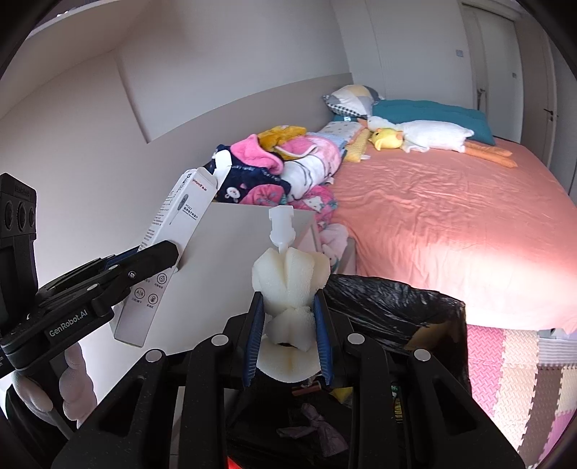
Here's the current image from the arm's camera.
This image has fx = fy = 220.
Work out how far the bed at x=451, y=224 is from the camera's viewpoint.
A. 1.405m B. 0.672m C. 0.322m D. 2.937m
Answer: B.
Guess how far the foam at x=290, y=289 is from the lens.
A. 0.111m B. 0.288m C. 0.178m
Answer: A.
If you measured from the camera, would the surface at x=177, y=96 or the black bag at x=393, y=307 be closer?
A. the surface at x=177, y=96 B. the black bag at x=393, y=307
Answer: B.
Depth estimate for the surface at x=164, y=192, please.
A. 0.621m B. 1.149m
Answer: A.
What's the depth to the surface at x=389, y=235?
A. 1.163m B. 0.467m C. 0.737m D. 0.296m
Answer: C.
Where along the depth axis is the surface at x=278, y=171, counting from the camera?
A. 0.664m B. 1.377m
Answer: A.
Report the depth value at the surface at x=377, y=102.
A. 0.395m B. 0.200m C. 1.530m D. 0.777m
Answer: C.
